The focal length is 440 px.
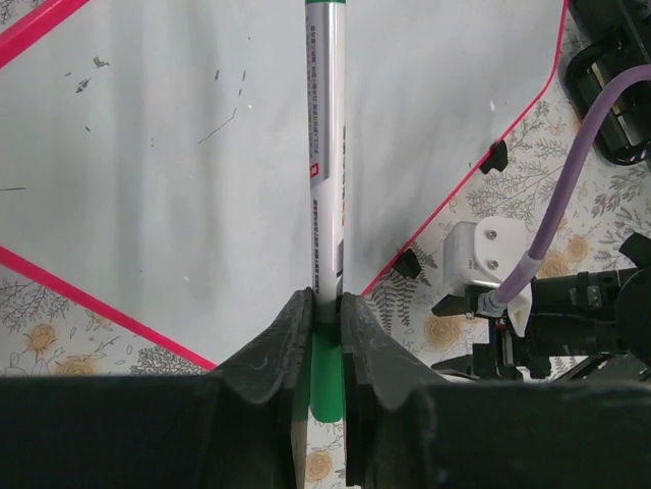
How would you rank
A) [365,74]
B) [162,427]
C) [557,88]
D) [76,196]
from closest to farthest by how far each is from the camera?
[162,427], [76,196], [365,74], [557,88]

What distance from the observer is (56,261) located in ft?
0.598

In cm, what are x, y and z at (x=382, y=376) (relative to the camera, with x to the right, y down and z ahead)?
(1.0, 2.4, 7.8)

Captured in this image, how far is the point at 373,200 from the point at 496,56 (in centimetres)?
15.5

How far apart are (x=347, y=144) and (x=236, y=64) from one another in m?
0.104

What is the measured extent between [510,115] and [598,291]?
0.207 m

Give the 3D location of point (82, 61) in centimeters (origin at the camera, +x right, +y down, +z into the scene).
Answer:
(-8.3, -6.3, 15.1)

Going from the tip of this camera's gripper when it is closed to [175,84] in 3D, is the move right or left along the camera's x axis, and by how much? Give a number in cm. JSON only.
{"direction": "left", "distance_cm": 6.2}

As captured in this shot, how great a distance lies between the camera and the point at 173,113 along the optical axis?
0.184 m

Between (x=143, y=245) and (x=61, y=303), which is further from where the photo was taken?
(x=61, y=303)

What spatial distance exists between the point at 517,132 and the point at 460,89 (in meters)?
0.169

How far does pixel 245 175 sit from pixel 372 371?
0.547 feet

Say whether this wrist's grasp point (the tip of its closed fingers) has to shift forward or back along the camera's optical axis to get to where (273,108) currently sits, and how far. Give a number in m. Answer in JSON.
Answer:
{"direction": "forward", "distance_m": 0.069}

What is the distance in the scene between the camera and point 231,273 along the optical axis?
0.840 feet

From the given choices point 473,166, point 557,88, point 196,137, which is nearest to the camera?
point 196,137

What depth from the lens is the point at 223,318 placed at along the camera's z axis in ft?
0.881

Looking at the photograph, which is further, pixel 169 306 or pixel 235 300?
pixel 235 300

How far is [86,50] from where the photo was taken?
149 mm

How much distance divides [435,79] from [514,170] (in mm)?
203

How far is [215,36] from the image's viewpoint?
17.8 centimetres

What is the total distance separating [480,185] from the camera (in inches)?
17.73

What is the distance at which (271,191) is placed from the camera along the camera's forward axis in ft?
0.807

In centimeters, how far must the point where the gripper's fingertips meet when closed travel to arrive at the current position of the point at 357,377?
7.0

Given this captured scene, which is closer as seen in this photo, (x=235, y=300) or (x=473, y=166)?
(x=235, y=300)

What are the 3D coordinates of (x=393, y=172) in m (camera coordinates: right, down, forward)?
(0.051, -0.054, 0.331)

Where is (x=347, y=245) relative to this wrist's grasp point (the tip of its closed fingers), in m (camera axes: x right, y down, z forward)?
(0.015, -0.020, 0.195)

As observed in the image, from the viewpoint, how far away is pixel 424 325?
0.429 metres
